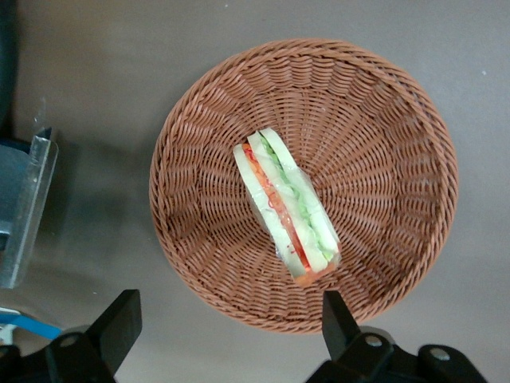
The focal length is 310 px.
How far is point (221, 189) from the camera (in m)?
0.341
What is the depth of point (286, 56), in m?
0.267
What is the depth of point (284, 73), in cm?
28.8
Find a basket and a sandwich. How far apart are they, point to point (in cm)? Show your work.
Basket: at (382, 120), depth ≈ 30.5 cm
Sandwich: at (287, 212), depth ≈ 25.4 cm
Gap across the image ≈ 13.4 cm
Depth gap = 30.5 - 25.4 = 5.1 cm
Straight-line distance = √(gap across the image² + depth gap²) = √(13.4² + 5.1²) = 14.3 cm
